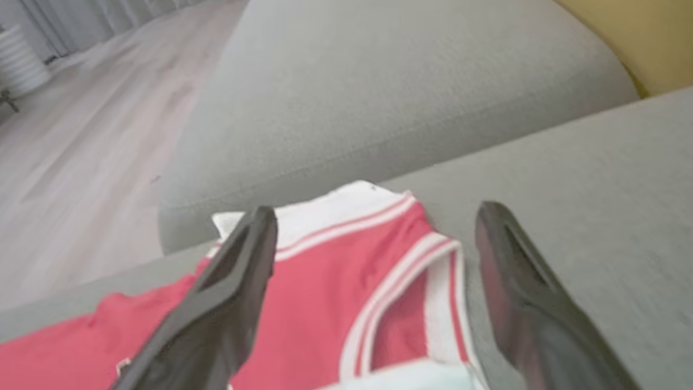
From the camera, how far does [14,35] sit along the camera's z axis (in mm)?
2953

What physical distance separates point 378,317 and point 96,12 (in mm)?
3990

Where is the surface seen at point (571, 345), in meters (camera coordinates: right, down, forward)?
(0.034, 0.022, 0.074)

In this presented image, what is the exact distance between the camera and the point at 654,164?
298 mm

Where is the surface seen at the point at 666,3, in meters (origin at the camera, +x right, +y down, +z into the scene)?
(0.299, -0.179, 0.445)

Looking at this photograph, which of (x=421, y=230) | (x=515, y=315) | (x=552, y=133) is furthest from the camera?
(x=552, y=133)

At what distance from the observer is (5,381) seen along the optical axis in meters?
0.35

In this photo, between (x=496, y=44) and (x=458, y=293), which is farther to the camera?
(x=496, y=44)

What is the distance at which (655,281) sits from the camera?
9.10 inches

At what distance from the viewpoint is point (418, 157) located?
508 mm

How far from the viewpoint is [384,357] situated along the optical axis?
0.801 feet

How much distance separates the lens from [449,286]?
0.27 meters

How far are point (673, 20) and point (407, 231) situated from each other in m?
0.35

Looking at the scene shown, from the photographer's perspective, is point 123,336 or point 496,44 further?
point 496,44

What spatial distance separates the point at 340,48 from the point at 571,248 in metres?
0.47

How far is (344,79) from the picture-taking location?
0.59 meters

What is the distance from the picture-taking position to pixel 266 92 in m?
0.65

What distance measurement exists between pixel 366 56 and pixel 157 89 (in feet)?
5.89

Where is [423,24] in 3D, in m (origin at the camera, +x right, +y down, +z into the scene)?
(0.100, -0.219, 0.634)

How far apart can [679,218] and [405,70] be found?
36.1 cm

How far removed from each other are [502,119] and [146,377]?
0.47 m

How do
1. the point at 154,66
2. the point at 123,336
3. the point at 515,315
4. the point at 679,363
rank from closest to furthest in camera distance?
1. the point at 515,315
2. the point at 679,363
3. the point at 123,336
4. the point at 154,66

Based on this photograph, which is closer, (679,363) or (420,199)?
(679,363)
